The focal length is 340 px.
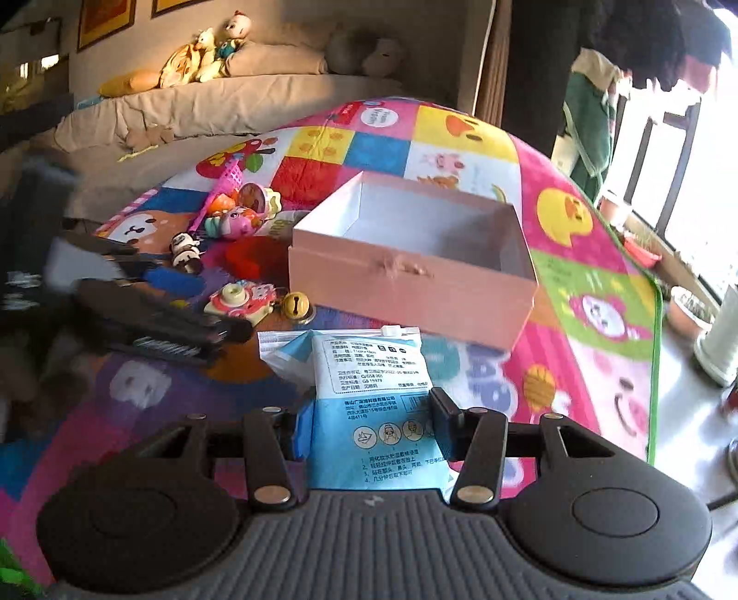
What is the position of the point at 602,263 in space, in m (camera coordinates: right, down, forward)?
(0.372, -0.078, 0.465)

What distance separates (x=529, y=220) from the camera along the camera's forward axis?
0.50m

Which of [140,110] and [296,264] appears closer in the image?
[296,264]

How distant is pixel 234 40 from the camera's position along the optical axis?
3.712 ft

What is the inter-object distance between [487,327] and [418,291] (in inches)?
2.49

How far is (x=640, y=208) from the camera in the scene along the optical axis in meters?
2.22

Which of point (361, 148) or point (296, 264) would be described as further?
point (361, 148)

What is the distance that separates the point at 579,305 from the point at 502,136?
0.41m

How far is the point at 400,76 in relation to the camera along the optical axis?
1.15m

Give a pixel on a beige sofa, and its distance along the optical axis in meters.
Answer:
(194, 105), 1.203 meters

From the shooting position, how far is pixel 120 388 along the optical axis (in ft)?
0.64

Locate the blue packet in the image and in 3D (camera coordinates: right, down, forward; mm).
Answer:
(374, 402), at (0, 34, 125)

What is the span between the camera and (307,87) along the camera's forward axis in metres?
1.12

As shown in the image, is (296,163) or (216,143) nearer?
(296,163)

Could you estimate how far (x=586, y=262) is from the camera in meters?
0.46

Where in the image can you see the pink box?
[411,272]

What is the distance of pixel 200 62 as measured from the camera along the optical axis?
1205 millimetres

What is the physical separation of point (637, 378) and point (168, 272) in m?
0.48

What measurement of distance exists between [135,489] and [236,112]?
60.64 inches

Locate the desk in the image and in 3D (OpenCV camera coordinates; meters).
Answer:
(595, 351), at (0.240, 0.043, 0.313)

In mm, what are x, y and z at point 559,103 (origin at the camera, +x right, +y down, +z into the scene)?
(651, -729, 910)
